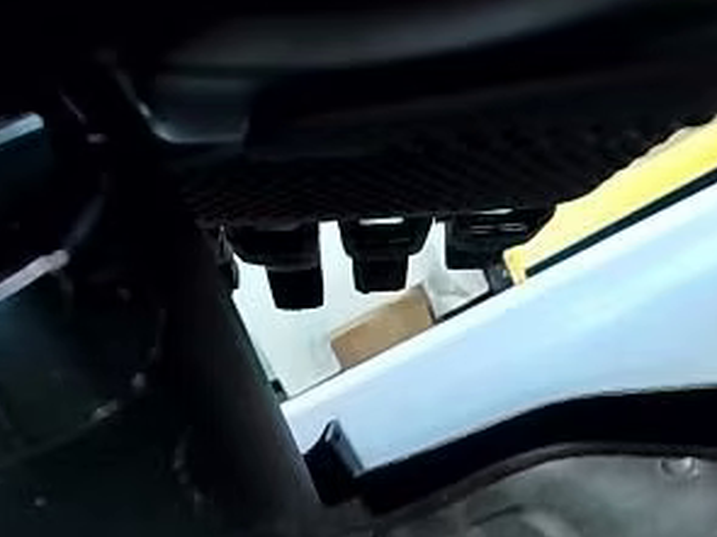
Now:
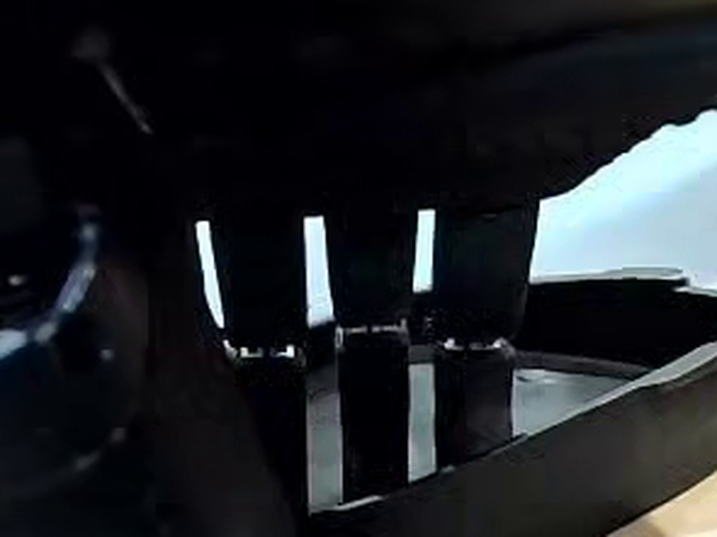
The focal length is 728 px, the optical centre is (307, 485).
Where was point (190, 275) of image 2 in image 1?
[343, 476]
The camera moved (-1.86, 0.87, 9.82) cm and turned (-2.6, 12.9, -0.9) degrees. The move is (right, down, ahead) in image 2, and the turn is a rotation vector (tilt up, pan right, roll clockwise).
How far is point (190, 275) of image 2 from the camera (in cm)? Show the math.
In image 1: (343, 476)
Lens distortion: small
Corrected for the turn = (343, 476) rotated by (2.6, -12.9, 0.9) degrees = (178, 442)
Disparity in y = 442 - 275 = 167 px
Pixels from centre = 442 - 485 = -43 px
Depth = (focal length * move down - pixels from centre * move ahead) / disparity = (728 * 0.87 - (-43) * 9.82) / 167 = (633.36 - (-422.26)) / 167 = 1055.62 / 167 = 6.3 cm
